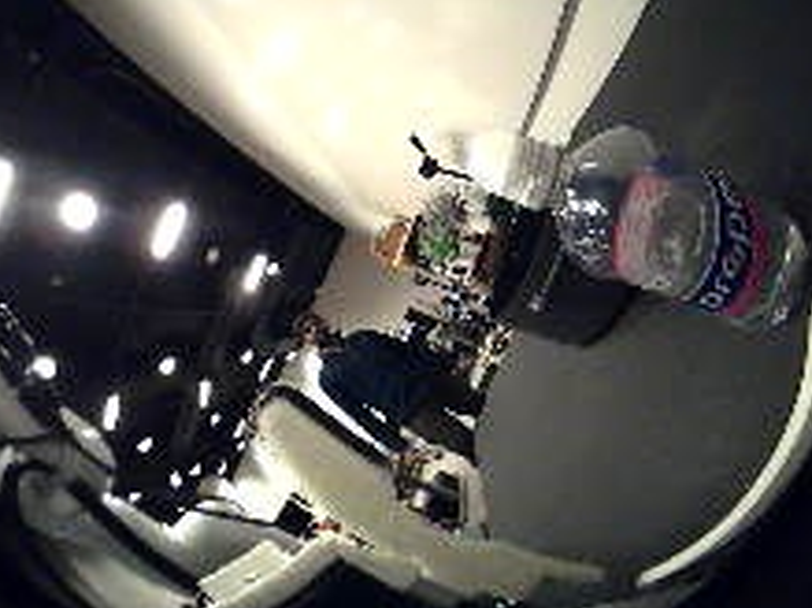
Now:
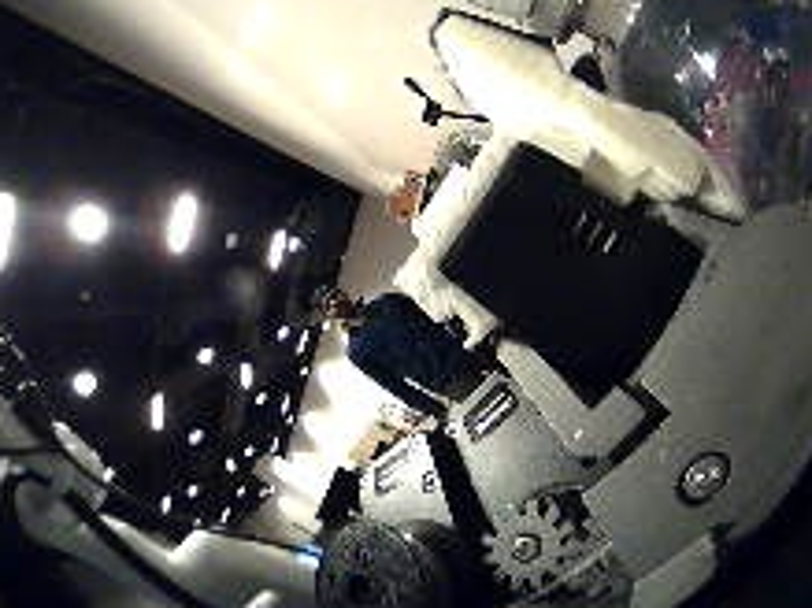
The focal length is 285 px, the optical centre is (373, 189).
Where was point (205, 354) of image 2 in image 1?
[168, 364]
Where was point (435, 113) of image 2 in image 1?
[431, 168]
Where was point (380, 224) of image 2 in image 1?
[360, 262]
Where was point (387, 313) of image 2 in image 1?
[363, 346]
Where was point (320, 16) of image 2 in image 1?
[346, 68]
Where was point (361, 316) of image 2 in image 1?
[338, 346]
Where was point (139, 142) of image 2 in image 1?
[141, 143]
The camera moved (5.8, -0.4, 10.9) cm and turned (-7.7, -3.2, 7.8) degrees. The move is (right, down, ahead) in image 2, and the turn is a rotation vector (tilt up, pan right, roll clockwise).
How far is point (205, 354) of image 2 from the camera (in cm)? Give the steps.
Match in image 1: (168, 364)
Lens distortion: too large to triangulate
Depth by eye ≈ 328.0 cm
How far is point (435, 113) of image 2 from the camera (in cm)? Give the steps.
Match in image 1: (431, 168)
Lens distortion: small
With the camera's turn undone = (431, 168) rotated by (7.7, 3.2, -7.8) degrees = (443, 119)
Disparity in x = 443 − 435 = 8 px, too small to triangulate
Depth by eye ≈ 108.2 cm
